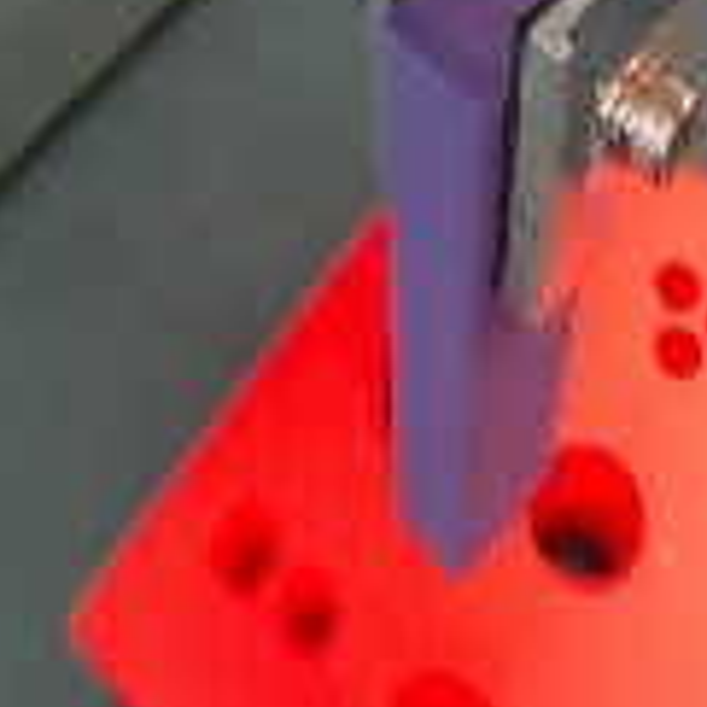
<question>Report the point-to-point distance between the red block seen at [341, 511] and the point at [645, 511].</question>
<answer>The distance is about 93 mm.</answer>
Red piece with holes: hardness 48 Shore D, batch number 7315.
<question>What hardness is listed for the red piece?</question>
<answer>48 Shore D</answer>
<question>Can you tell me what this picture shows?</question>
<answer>A close-up of a purple bar-shaped piece and a grey metal part with a screw or bolt above a red board with holes in it, on a dark grey surface.</answer>
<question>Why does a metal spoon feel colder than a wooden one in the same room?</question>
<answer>Metal conducts heat away from your hand faster than wood does.</answer>
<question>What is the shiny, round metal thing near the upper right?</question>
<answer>It looks like a metal screw or bolt.</answer>
<question>Okay, the red block seen at [341, 511] versus the point at [400, 271]: which one's closer to the camera?</question>
<answer>The point at [400, 271], I think.</answer>
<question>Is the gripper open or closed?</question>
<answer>I can't tell for sure, because not enough of the gripper is in view.</answer>
